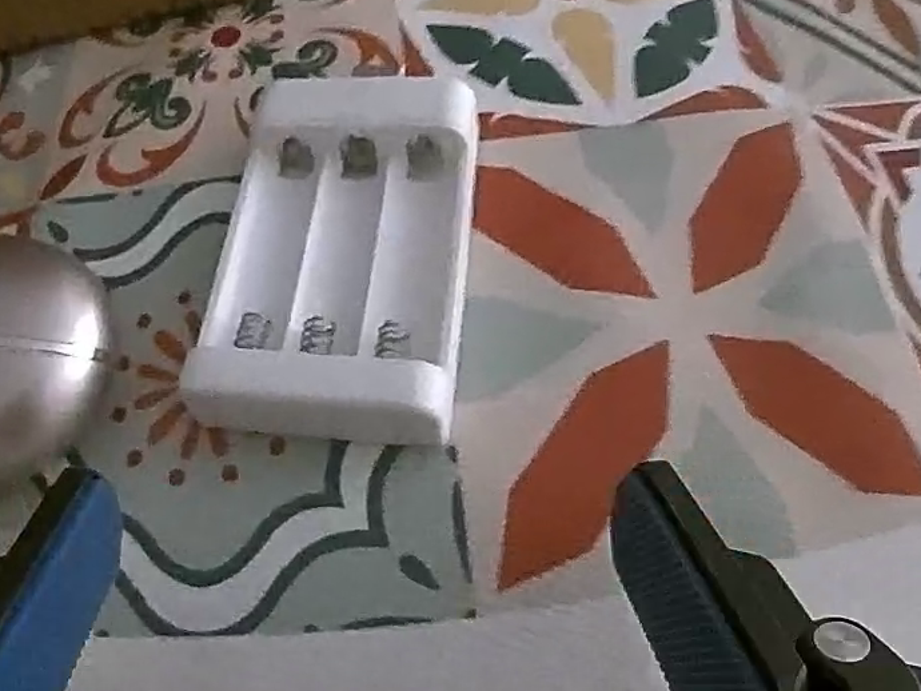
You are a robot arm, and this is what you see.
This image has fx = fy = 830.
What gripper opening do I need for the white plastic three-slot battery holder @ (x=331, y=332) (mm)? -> 47 millimeters
